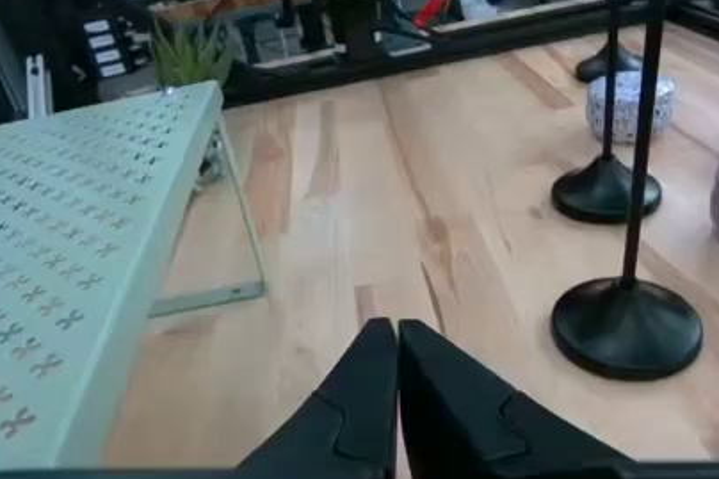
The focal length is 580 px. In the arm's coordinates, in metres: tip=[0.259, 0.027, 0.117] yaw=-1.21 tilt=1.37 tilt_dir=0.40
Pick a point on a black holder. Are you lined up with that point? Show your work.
Black holder: pixel (625, 324)
Going straight down, the gripper lands: below the image
Error right in the image: about 0.093 m
Error up in the image: about 0.128 m
Image right, in the arm's axes = (cos(yaw), sin(yaw)) = (cos(-1.21), sin(-1.21)) = (0.353, -0.936)
Image up, in the arm's axes = (-sin(yaw), cos(yaw)) = (0.936, 0.353)
Move = error right * image right + error up * image up = 0.093 * (0.353, -0.936) + 0.128 * (0.936, 0.353) = (0.153, -0.042) m
New position = tip + move = (0.259, 0.027) + (0.153, -0.042) = (0.412, -0.015) m
Length of the move = sqrt(0.153^2 + (-0.042)^2) = 0.159 m
Lined up (within 0.02 m)? 0.159 >= 0.02, so no
